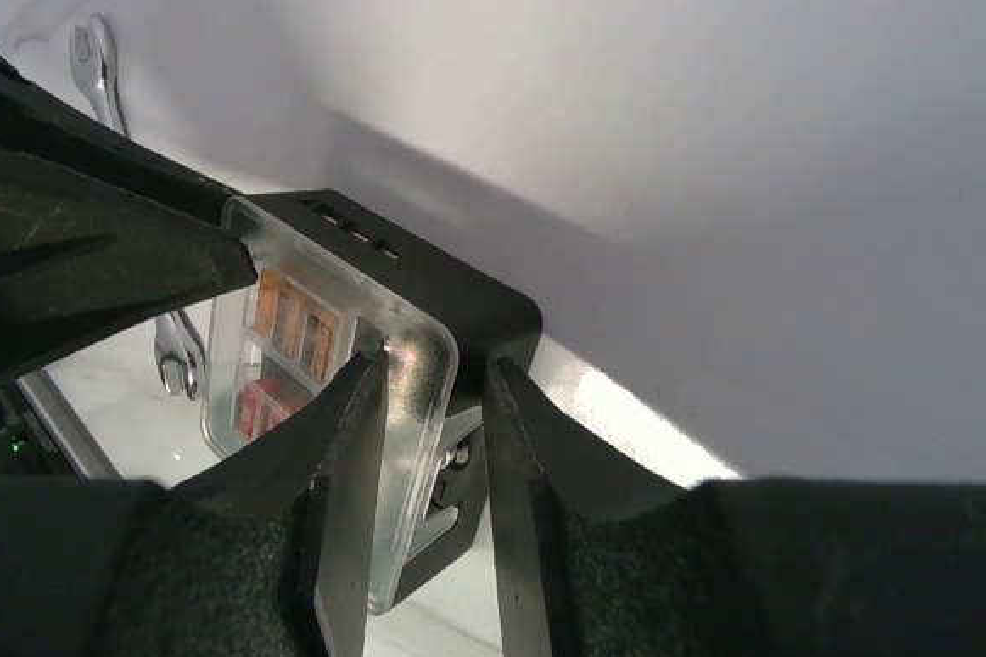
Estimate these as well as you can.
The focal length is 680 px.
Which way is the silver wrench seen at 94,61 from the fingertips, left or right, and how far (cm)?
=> Left 15 cm
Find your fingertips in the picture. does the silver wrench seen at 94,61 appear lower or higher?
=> Higher
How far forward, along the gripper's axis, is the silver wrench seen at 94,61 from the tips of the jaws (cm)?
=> 18 cm
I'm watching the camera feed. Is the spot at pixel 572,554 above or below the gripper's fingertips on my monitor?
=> Below
